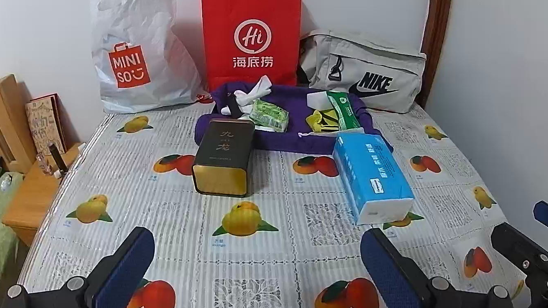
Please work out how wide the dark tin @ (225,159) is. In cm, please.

7.8 cm

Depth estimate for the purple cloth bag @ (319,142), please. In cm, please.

44.8 cm

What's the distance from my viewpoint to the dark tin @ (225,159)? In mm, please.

352 mm

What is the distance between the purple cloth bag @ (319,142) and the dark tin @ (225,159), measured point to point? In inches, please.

7.4 in

